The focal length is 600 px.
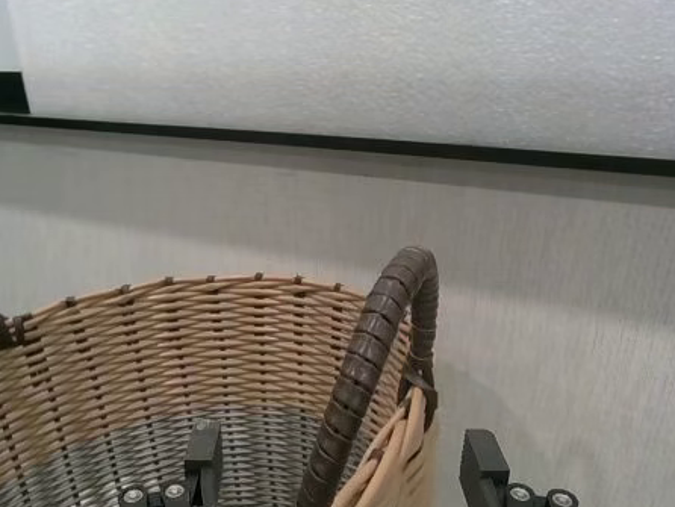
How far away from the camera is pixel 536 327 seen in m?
0.51

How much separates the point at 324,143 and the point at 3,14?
0.43 meters

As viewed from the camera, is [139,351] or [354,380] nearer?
[354,380]

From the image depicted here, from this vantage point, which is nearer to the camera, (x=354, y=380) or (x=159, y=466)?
(x=354, y=380)

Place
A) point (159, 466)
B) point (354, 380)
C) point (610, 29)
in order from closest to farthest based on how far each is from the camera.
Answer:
point (354, 380) → point (610, 29) → point (159, 466)

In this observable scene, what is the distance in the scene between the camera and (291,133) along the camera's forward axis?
0.52 metres

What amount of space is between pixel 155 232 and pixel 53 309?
0.24 m

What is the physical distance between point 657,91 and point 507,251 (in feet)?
0.52

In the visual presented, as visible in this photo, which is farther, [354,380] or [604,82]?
[604,82]

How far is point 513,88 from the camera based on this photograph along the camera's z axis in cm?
43.7

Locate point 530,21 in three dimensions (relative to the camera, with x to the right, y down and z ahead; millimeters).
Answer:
(129, -156, 418)

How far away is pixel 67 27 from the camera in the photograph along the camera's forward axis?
1.969ft

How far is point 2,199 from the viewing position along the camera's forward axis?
77.7cm

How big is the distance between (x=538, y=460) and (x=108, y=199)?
53.7 centimetres

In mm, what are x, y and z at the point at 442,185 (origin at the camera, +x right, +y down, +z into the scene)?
(86, -56, 504)

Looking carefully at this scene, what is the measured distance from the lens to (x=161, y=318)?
491mm

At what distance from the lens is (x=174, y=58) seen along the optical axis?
1.827 ft

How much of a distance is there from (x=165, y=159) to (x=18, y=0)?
22.5cm

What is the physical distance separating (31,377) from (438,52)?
1.278ft

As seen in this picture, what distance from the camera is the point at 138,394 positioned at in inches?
19.39

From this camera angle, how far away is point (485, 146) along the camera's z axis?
0.46 metres

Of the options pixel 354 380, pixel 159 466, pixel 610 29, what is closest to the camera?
pixel 354 380

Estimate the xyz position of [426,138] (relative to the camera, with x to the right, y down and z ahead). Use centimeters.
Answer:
(6.9, -9.0, 47.8)
